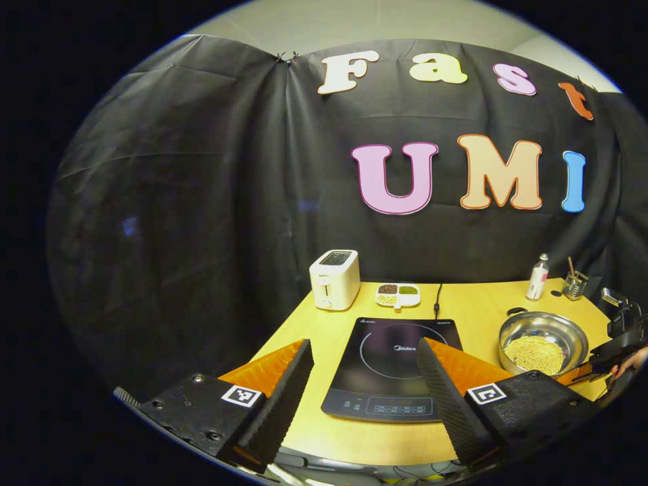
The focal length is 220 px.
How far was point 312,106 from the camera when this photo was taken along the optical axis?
0.765m

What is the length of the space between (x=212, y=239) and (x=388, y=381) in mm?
644

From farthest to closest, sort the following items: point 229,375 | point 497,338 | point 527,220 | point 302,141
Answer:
point 302,141 > point 527,220 > point 497,338 > point 229,375

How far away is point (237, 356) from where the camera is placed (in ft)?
2.177

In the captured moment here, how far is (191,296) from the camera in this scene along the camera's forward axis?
548 millimetres

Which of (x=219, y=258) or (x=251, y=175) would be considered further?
(x=251, y=175)

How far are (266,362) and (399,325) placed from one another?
1.503ft

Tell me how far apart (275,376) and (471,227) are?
30.13 inches

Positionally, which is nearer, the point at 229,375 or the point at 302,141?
the point at 229,375

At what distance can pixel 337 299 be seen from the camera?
25.05 inches

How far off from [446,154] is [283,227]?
71.7cm

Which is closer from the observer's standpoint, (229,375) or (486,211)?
(229,375)

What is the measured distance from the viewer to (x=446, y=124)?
0.552 meters

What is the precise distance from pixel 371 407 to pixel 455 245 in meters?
0.645

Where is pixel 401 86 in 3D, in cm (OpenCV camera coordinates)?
(25.0, -68.5, 57.3)

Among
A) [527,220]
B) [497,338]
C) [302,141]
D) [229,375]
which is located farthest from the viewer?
[302,141]

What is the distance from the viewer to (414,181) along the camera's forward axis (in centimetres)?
66.1

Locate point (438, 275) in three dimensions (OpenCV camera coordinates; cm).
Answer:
(42.5, 14.1, 71.9)

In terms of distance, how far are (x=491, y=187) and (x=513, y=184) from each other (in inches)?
3.78

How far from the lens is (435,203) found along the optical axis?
652 mm

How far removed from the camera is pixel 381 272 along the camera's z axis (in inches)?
32.23

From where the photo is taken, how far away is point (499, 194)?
537 mm

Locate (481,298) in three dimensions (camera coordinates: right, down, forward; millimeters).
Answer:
(522, 218, 563)
